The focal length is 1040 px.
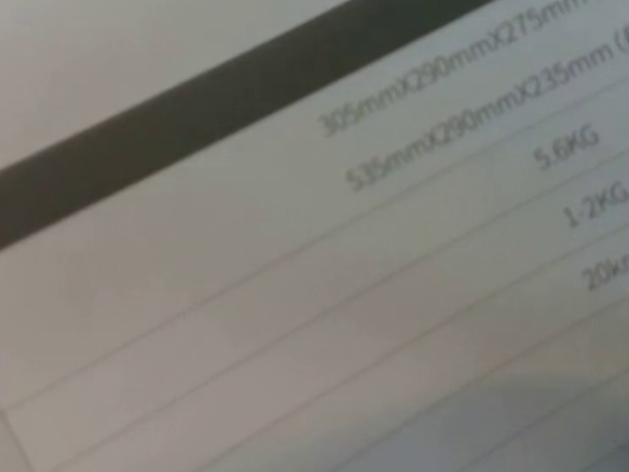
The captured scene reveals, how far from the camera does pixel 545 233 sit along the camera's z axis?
126 mm

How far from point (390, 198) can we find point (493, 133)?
0.01 m

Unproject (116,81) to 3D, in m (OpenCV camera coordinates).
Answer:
(-0.023, -0.018, 0.120)

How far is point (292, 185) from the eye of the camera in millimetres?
123

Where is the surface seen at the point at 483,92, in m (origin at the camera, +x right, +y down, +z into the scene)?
(0.020, -0.017, 0.124)

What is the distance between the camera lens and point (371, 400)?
0.12m

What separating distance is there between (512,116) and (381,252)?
23 mm

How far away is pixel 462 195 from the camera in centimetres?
12.5

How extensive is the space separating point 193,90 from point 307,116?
0.045 ft

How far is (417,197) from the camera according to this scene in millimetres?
124

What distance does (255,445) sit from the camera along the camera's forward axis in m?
0.12

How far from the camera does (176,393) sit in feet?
0.40

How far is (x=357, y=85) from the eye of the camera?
122 mm

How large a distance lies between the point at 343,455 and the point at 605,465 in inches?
1.27

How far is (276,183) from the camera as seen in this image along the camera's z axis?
0.401ft

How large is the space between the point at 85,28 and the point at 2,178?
0.77 inches

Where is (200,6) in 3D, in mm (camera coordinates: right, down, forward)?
(-13, -27, 120)
